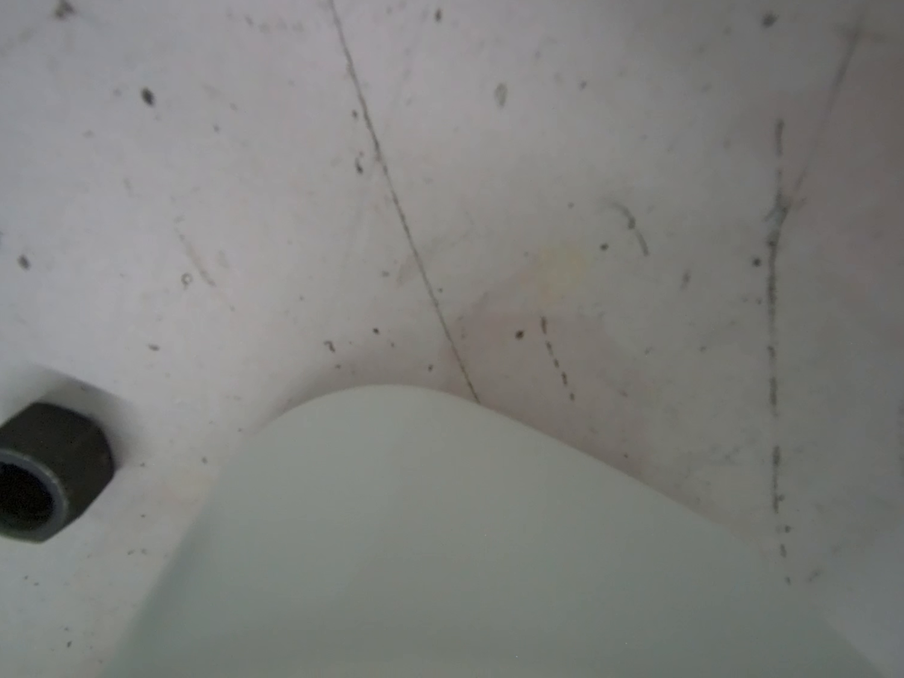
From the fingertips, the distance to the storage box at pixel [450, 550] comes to 0.042 m.
